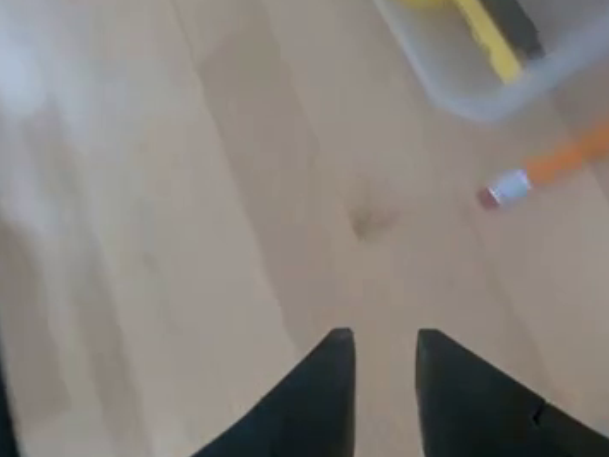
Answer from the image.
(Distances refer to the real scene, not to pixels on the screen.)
Between point [604, 242] and point [579, 50], the distance is 7.4 centimeters.
The 3D distance between point [589, 372] and point [572, 344] comes to 1.1 centimeters.
Point [556, 214] and point [592, 199] are 1.4 centimeters apart.
The photo places point [572, 344] at a depth of 19.6 centimeters.
For point [16, 134] versus point [579, 50], the deeper object is point [16, 134].
The z-distance from the camera to point [556, 214] is 20.5 centimeters.
Point [592, 199] lies at roughly 20.0 centimeters from the camera.
